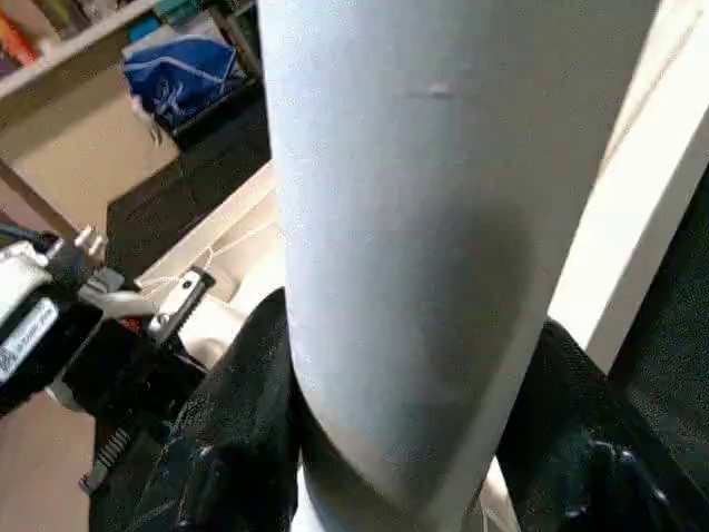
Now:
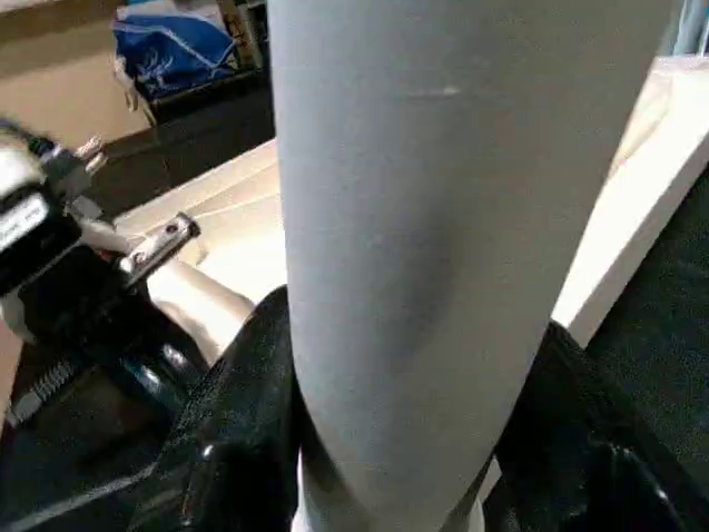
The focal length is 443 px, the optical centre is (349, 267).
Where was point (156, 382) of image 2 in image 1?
hidden
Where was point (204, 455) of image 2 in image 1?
on the gripper
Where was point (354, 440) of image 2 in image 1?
moved
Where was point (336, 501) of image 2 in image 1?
on the gripper
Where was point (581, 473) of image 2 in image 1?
on the gripper
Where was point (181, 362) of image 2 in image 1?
hidden
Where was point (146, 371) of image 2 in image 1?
hidden
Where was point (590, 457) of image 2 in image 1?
on the gripper
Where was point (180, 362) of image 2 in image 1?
hidden
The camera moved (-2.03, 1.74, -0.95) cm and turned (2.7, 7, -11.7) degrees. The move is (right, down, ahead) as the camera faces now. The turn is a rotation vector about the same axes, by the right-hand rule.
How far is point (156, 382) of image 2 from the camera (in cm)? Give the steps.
Match in image 1: hidden, so can't triangulate
Estimated depth ~ 21.3 cm
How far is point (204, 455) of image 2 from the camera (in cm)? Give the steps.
Match in image 1: it moves with the camera, so can't triangulate
Estimated depth ~ 5.7 cm
